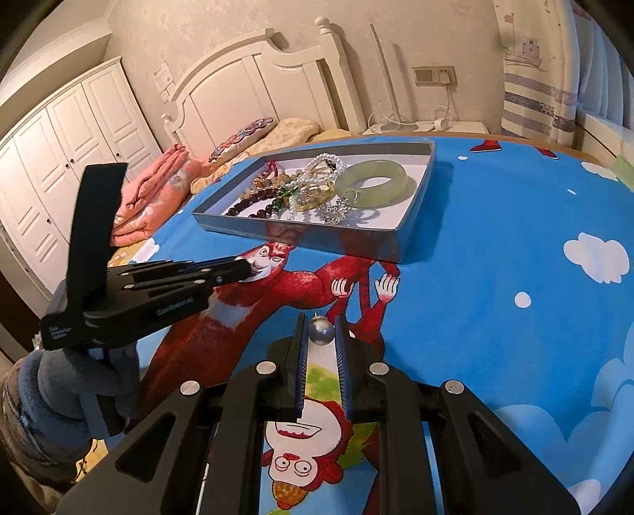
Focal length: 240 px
**Question:** distance from camera to the surface at column 515, row 208? [centimetres] Format: JSON
**Answer:** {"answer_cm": 16.8}

**Question:** I'd like the distance from the camera to the surface at column 334, row 190. [centimetres] Format: JSON
**Answer:** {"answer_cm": 27.8}

**Question:** I need to know which of the surface at column 438, row 262 and the surface at column 293, row 121 is farther from the camera. Format: JSON
**Answer:** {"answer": "surface at column 293, row 121"}

**Question:** what is distance of the surface at column 225, row 275 to the camera
[centimetres] Format: JSON
**Answer:** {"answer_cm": 18.5}

**Question:** Distance from the surface at column 515, row 208 to the surface at column 293, row 121? [centimetres] Format: JSON
**Answer:** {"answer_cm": 107.5}

**Question:** Report the depth value at the surface at column 211, row 65. [centimetres] Format: JSON
**Answer:** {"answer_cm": 95.7}

